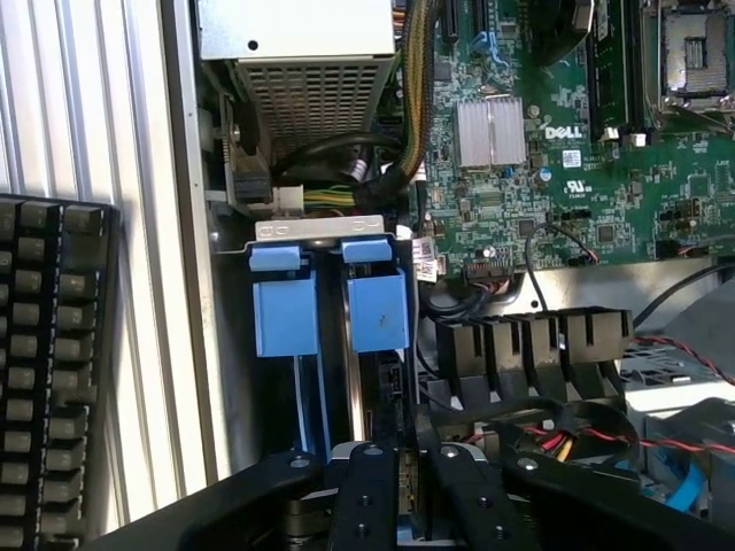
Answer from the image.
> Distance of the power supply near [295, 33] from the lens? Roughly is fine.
6 in
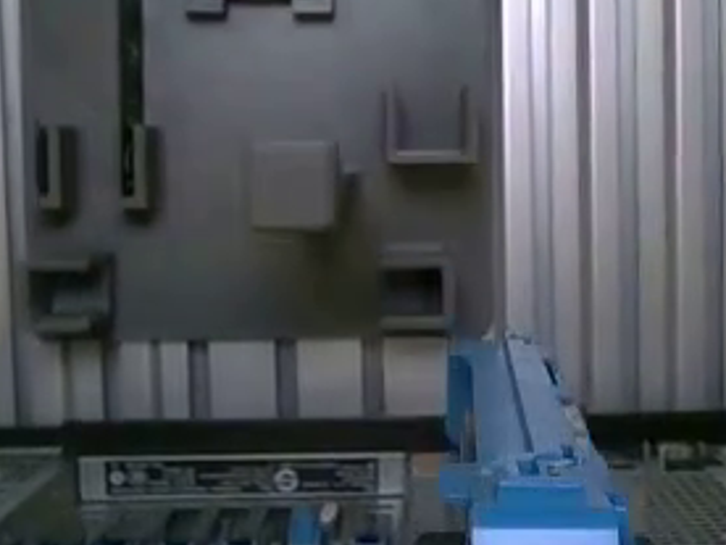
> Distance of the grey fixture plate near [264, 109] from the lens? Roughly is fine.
18 in
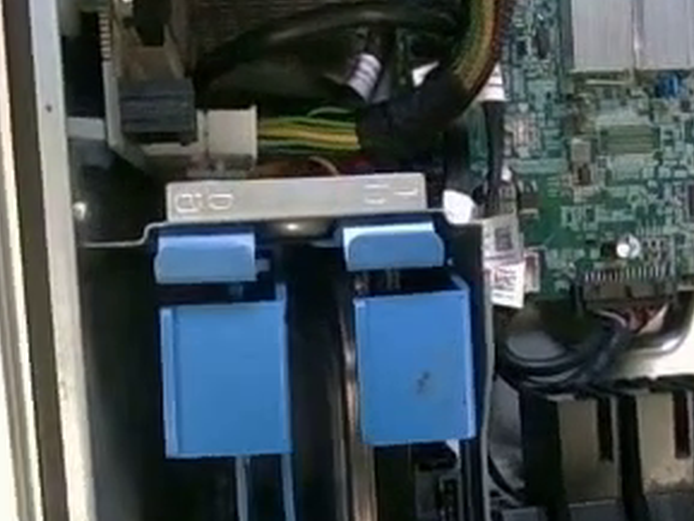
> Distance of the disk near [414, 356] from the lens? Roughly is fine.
7 in
